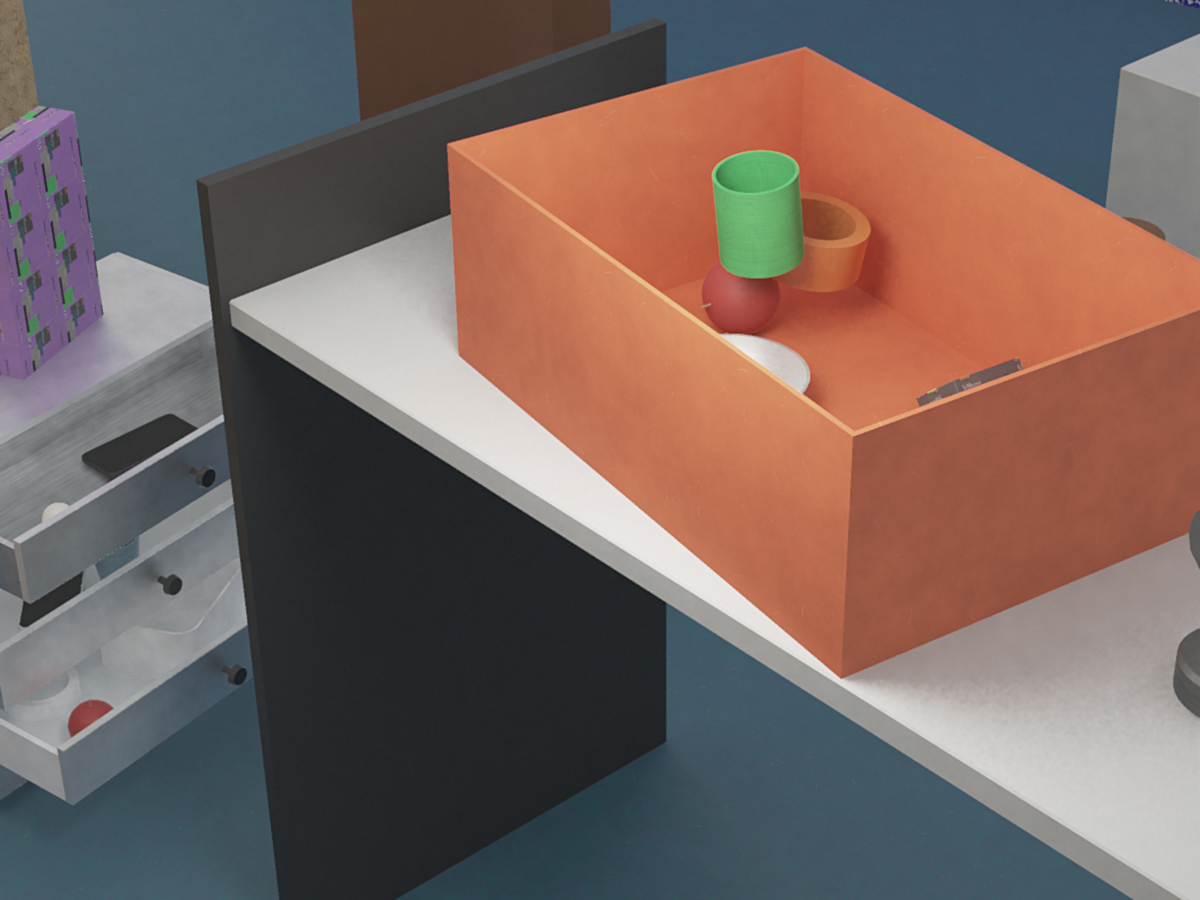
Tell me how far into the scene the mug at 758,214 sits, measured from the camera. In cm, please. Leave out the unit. 211
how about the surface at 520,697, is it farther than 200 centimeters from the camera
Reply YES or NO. YES
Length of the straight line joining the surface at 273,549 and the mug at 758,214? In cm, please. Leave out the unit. 72
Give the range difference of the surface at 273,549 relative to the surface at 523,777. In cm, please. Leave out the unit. -45
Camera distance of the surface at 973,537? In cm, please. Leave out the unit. 184
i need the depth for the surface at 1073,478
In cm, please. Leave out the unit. 188
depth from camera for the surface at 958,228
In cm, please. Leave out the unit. 219
